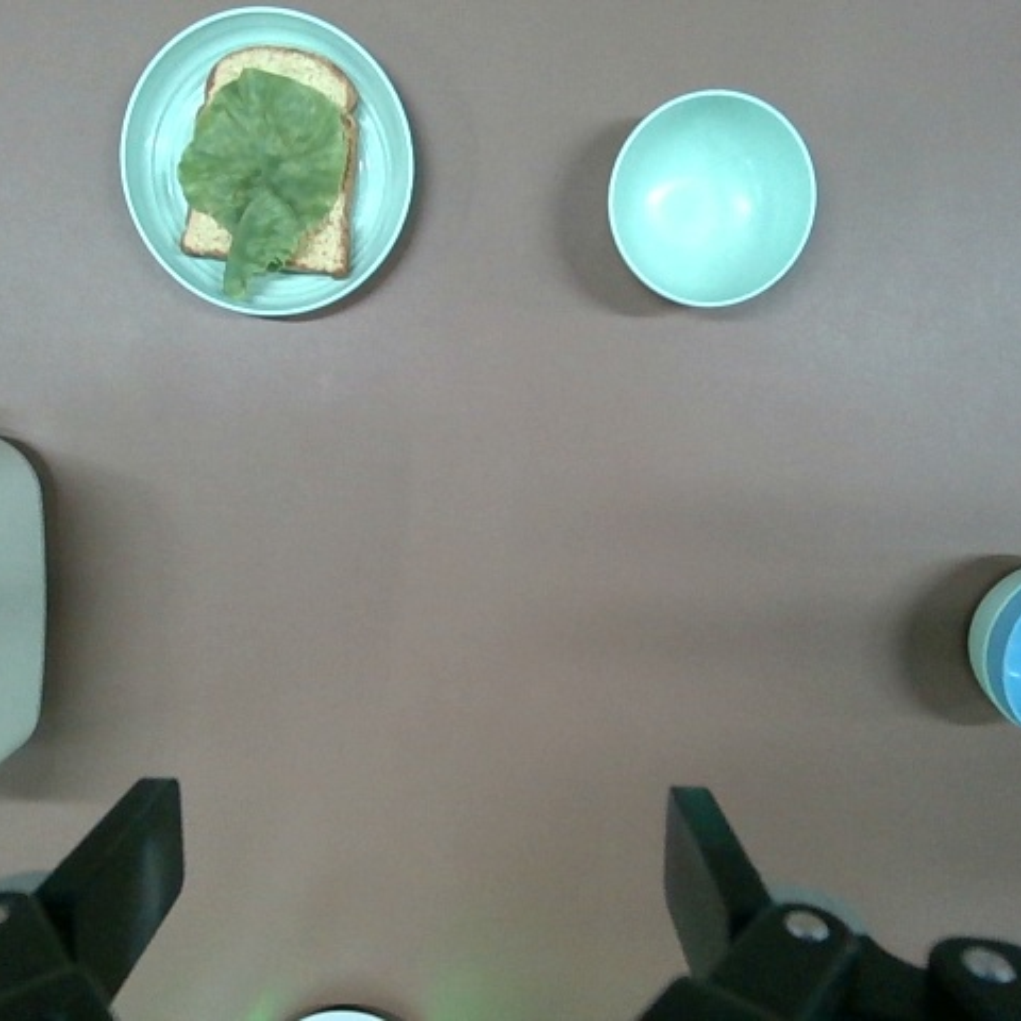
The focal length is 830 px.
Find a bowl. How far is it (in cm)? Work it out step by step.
Location: (713, 175)
Edges: (712, 90), (712, 305)
Apparent size = 305 - 90 = 215 px
True size ≈ 13.6 cm
Distance from the camera = focal length × true size / apparent size = 830 × 13.6 / 215 = 52.5 cm
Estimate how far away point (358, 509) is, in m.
0.619
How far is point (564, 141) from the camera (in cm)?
57.6
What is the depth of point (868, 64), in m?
0.568
